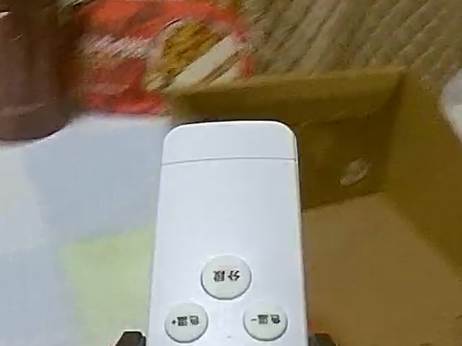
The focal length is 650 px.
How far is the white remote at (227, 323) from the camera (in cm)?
14.8
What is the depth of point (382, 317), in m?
0.458
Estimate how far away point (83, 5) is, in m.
0.664
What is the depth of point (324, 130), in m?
0.528
